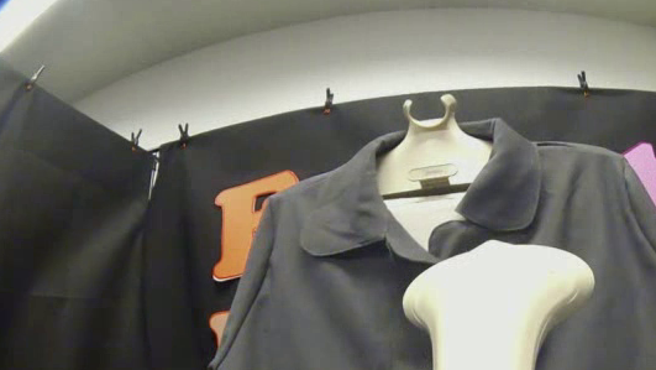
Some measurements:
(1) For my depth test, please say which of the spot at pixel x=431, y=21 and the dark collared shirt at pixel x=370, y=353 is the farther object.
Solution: spot at pixel x=431, y=21
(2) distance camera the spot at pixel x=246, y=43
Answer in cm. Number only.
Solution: 250.1
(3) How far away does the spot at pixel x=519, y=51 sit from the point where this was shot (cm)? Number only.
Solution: 195.1
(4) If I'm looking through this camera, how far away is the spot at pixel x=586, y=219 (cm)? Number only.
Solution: 31.2
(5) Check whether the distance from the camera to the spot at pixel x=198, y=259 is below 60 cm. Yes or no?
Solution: no
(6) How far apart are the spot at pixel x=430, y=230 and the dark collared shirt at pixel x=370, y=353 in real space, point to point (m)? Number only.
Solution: 0.136
